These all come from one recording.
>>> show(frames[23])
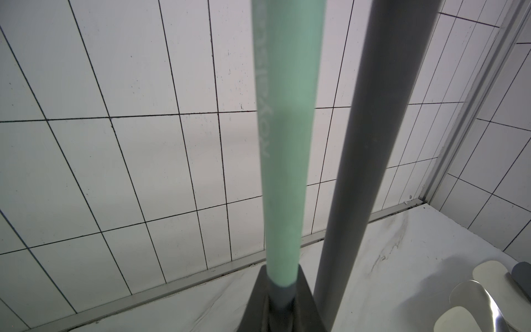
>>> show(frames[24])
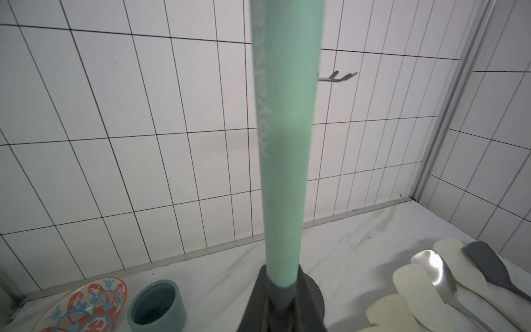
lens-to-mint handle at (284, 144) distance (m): 0.046
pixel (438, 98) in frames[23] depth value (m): 0.449
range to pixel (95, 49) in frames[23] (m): 0.196
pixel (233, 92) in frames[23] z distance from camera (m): 0.269
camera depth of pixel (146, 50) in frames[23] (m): 0.212
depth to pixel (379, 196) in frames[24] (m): 0.680
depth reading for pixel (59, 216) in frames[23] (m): 0.247
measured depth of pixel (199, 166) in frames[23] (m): 0.296
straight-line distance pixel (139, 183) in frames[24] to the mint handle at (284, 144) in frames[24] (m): 0.454
